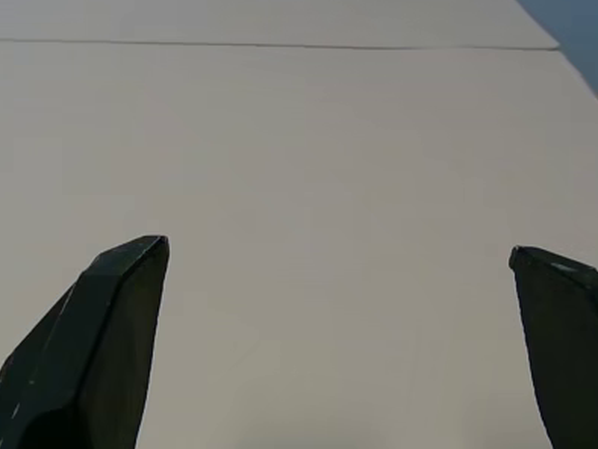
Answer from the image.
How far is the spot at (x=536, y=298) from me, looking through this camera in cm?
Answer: The spot at (x=536, y=298) lies at roughly 11.3 centimeters from the camera.
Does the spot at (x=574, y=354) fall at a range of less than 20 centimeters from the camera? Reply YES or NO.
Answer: YES
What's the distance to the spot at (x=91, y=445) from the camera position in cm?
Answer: The spot at (x=91, y=445) sits 7.5 centimeters from the camera.
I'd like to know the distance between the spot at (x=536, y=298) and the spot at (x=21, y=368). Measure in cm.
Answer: In the real scene, the spot at (x=536, y=298) and the spot at (x=21, y=368) are separated by 8.9 centimeters, point to point.
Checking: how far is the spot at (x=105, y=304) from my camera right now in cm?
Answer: Seen from the camera, the spot at (x=105, y=304) lies at a depth of 8.6 centimeters.
